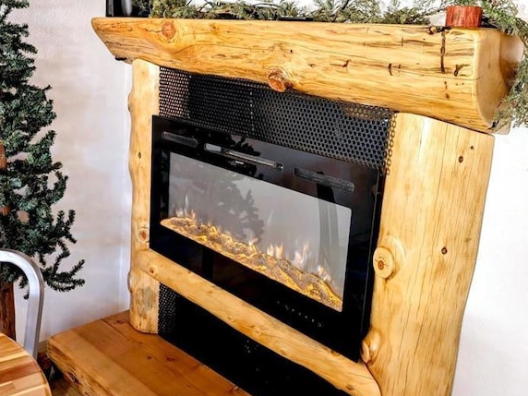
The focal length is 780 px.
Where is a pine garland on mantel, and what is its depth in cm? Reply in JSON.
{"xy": [287, 8], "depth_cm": 259.4}
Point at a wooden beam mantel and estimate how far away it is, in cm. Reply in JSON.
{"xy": [336, 62], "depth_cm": 225.4}
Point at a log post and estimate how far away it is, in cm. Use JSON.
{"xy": [419, 310], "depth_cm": 226.5}
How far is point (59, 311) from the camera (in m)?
3.478
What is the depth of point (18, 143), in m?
2.796
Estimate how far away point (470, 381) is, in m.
2.337
